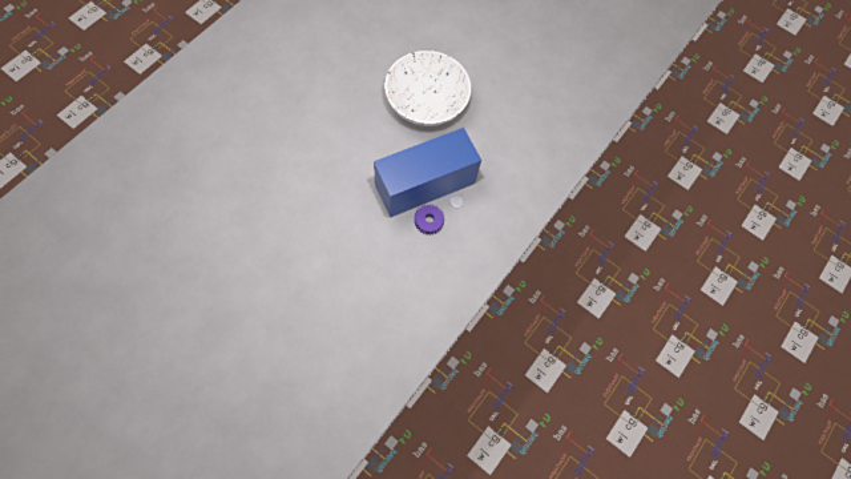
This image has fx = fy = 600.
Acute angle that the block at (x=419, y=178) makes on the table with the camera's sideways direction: 25°
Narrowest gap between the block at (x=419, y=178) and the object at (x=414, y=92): 4.1 centimetres
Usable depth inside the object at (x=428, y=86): 5.6 centimetres
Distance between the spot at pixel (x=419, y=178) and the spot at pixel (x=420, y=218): 8.5 centimetres
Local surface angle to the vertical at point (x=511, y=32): 90°
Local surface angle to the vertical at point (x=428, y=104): 90°
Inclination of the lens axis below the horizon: 68°
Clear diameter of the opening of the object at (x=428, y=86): 15.1 centimetres
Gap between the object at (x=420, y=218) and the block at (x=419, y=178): 0.7 centimetres
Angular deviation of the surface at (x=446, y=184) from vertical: 0°
